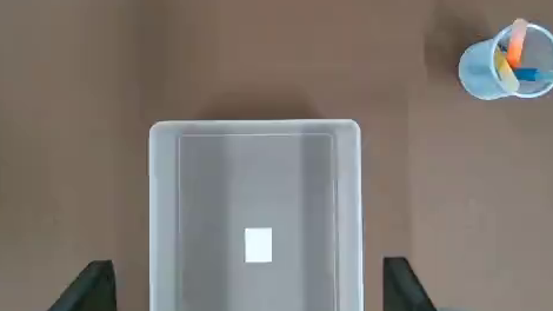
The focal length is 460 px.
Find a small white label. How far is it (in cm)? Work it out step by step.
Position in the image: (259, 245)
Edge pixels: (258, 227), (258, 263)
Size in pixels = 263 − 227 = 36 px
True size ≈ 4.6 cm
Distance = focal length × true size / size in pixels = 460 × 4.6 / 36 = 58.8 cm
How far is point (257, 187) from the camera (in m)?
0.609
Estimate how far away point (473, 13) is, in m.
0.639
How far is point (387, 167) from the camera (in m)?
0.618
